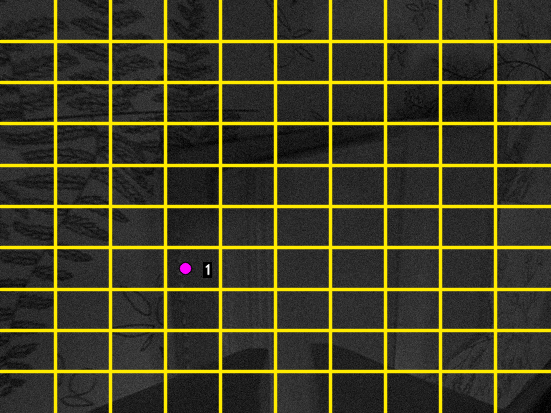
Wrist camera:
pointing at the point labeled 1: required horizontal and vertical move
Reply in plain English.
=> Translate 2.2 cm left and 1.3 cm up.
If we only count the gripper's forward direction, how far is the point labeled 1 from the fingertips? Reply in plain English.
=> Roughly 1.6 cm ahead of the tips.
